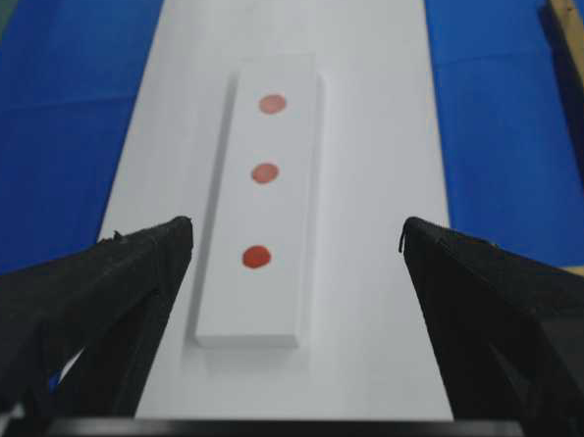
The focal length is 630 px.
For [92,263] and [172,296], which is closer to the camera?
[92,263]

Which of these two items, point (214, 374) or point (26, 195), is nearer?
point (214, 374)

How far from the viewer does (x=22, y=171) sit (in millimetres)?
473

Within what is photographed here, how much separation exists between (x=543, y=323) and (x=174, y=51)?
1.586 feet

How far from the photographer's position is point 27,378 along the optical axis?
91mm

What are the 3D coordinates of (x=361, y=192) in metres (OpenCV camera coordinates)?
(0.046, -0.017, 0.409)

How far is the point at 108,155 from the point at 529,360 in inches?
16.55

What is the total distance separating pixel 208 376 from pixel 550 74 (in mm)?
314

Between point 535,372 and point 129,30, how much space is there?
0.54 meters

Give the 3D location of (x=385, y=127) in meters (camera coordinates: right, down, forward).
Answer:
(0.065, -0.064, 0.438)

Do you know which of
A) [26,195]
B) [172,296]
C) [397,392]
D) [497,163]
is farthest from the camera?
[26,195]

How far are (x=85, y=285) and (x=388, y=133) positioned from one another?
35.0cm

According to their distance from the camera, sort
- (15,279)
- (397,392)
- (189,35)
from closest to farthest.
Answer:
(15,279), (397,392), (189,35)

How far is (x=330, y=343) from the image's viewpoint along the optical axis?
35.2cm

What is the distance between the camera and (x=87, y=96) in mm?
513

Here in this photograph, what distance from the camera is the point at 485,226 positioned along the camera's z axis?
0.38 metres

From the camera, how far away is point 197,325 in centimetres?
35.1

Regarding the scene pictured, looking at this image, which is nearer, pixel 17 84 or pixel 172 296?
pixel 172 296

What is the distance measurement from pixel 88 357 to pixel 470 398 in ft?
0.26

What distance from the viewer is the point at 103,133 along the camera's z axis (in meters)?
0.48

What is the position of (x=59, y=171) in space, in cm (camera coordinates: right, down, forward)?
(-17.4, -3.5, 46.7)

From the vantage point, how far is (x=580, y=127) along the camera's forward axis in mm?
412

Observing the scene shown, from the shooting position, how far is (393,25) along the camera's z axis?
1.638 feet
